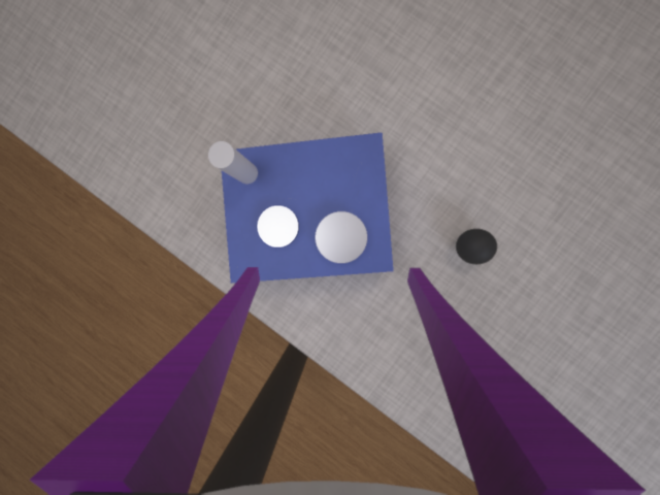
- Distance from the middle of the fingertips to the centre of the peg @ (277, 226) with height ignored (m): 0.076 meters
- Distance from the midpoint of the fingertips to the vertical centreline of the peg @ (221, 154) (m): 0.140 meters
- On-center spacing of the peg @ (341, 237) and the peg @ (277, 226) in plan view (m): 0.069 meters
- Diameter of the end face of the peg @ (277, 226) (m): 0.043 meters
